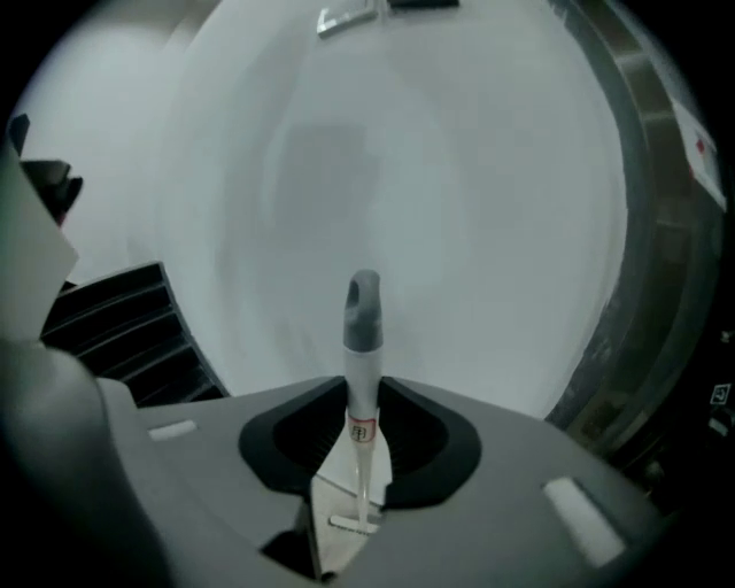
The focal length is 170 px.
* **depth to the broom handle @ (363,385):** 9.5 cm
* **point (383,385) camera distance:** 9.4 cm
* **point (428,379) range from camera:** 15.8 cm
* **point (450,386) depth (from camera):** 15.1 cm
